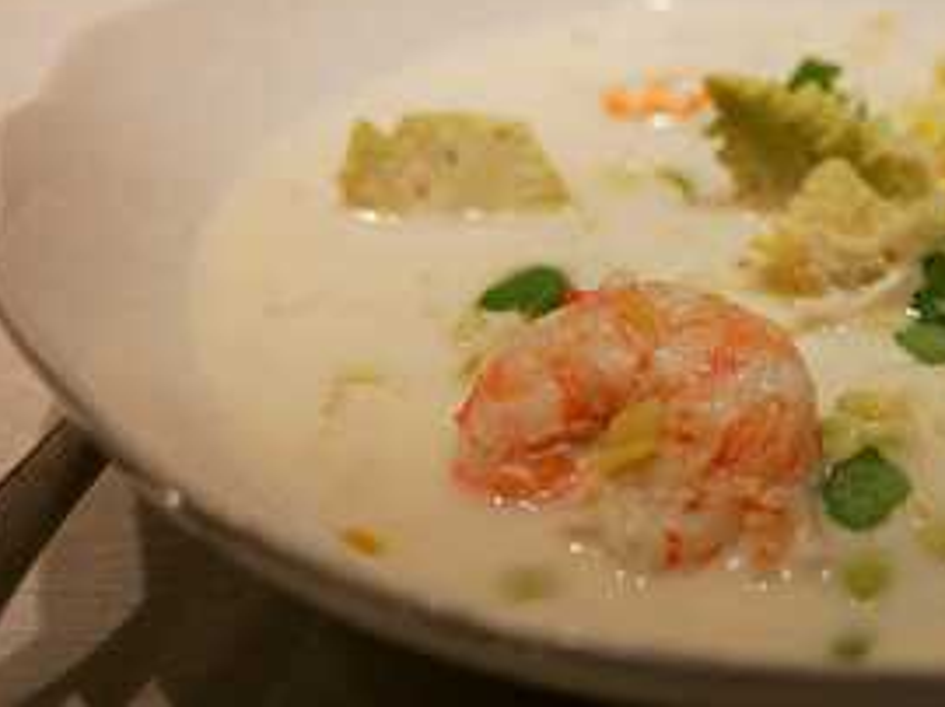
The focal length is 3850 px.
How wide must the gripper open to fit around the pink shrimp at (649,425)?
(A) 3 centimeters
(B) 4 centimeters
=> B
Figure out the length of the green romanesco piece at (449,166). (Unit: centimeters) No need to be exact.
=> 3 centimeters.
What's the straight distance from the romanesco floret at (803,141) over to the pink shrimp at (649,425)?
(A) 8 centimeters
(B) 5 centimeters
(C) 4 centimeters
(D) 11 centimeters
=> A
What's the distance from my viewpoint to the green romanesco piece at (449,166)?
(A) 53 centimeters
(B) 100 centimeters
=> A
